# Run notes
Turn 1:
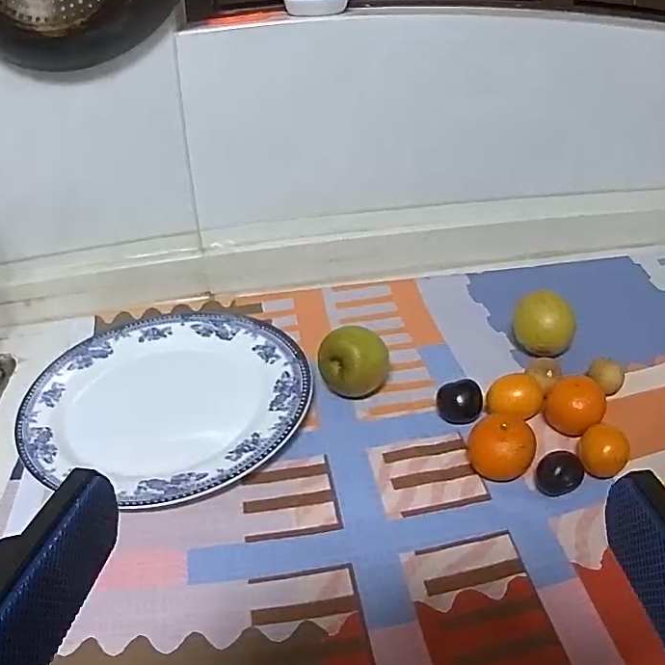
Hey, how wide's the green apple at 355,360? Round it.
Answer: 2 inches
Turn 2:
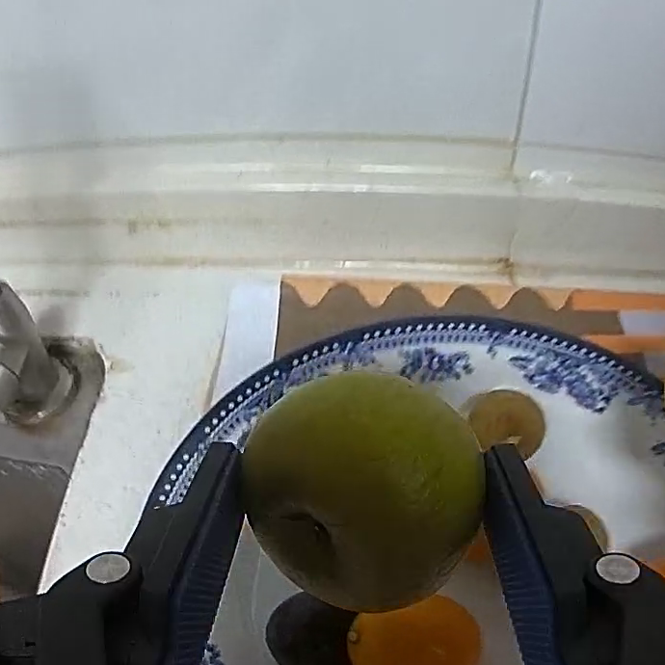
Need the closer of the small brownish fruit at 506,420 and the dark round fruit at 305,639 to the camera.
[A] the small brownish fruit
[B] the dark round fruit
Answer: [B]
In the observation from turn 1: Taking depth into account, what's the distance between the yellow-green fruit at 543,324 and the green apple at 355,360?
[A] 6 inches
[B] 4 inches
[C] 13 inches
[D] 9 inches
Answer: [A]
